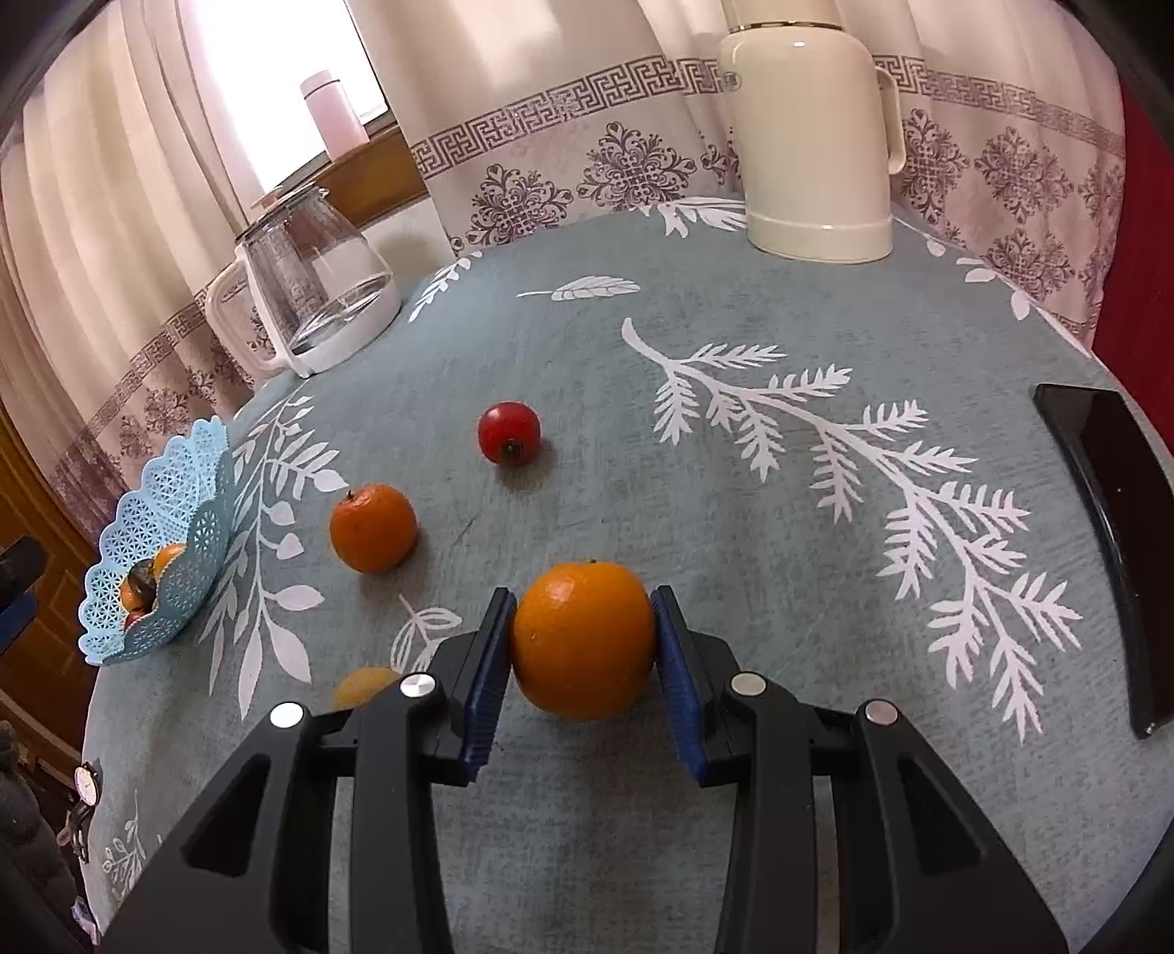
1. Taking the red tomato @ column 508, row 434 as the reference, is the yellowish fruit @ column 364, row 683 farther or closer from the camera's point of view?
closer
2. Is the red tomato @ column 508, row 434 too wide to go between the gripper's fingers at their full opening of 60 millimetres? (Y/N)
N
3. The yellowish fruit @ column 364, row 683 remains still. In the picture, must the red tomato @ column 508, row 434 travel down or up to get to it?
down
